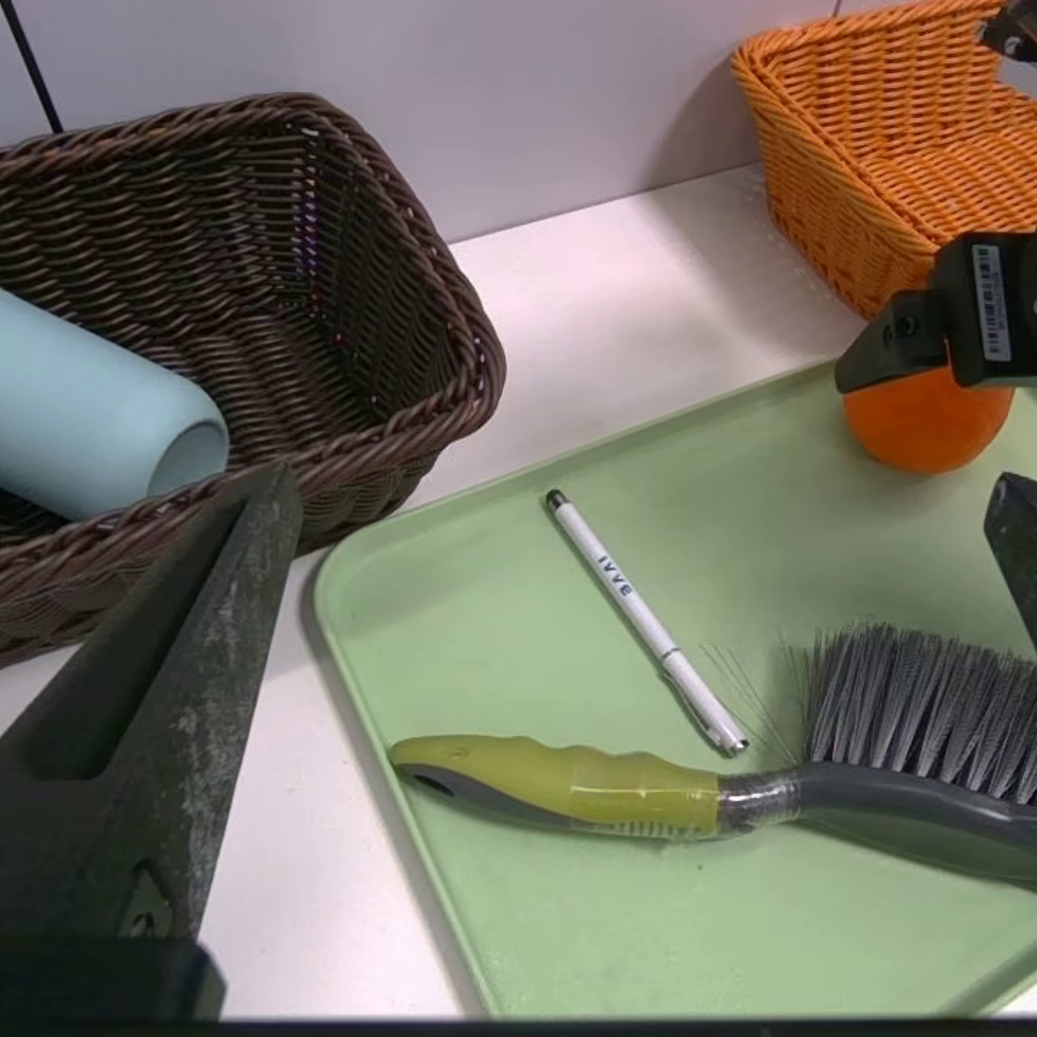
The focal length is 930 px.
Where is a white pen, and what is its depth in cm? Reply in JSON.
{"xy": [707, 710], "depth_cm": 36.0}
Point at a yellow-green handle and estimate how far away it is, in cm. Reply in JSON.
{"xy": [573, 787], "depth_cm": 31.9}
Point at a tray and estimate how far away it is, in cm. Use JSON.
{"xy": [778, 537], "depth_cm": 41.8}
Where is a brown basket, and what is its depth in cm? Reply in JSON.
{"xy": [215, 228], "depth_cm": 41.8}
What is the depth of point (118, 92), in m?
0.369
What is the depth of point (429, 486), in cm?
42.0
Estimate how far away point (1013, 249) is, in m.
0.307
